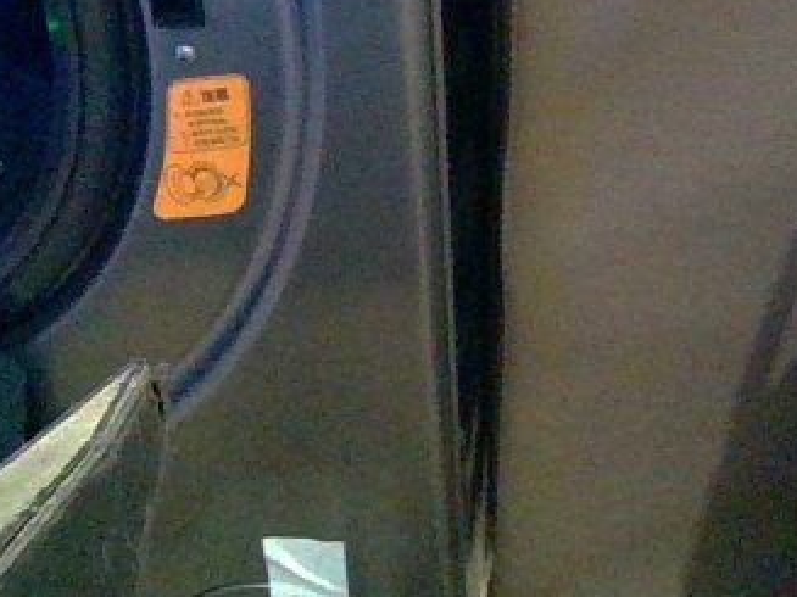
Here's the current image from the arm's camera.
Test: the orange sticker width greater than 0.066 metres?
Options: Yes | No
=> No
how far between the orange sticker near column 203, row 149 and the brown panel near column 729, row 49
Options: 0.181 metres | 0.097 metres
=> 0.181 metres
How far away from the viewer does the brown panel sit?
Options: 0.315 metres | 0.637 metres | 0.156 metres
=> 0.315 metres
